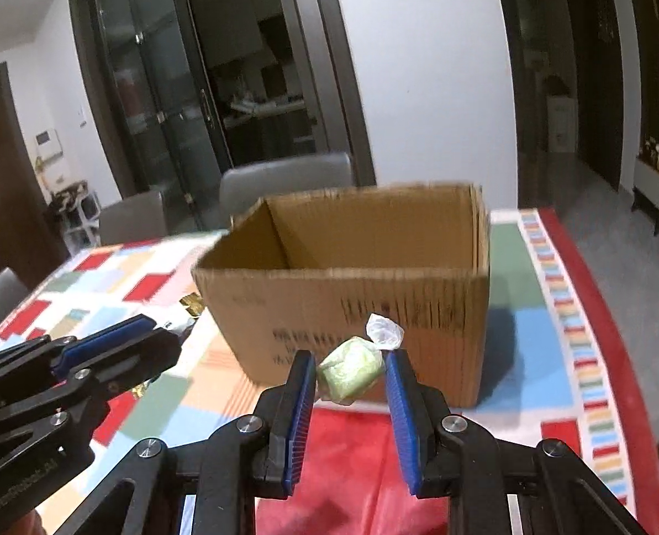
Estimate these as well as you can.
Please report the distance between the lens and the spot at pixel [290, 377]. Answer in cm. No need to be exact.
10
what's the gap in depth from the spot at pixel [284, 238] to the spot at pixel [185, 187]
Answer in cm. No need to be exact.
142
I need to know which is nearer the camera, the spot at pixel [170, 173] or the spot at pixel [270, 70].
spot at pixel [170, 173]
What's the range from the camera to the spot at pixel [125, 416]? Answer in cm. No need to be exact.
34
